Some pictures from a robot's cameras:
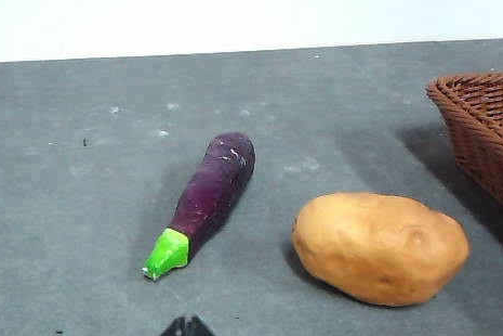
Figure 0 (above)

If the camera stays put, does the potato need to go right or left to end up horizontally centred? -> Left.
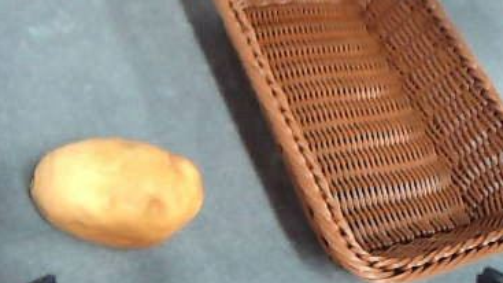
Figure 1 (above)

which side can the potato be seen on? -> Left.
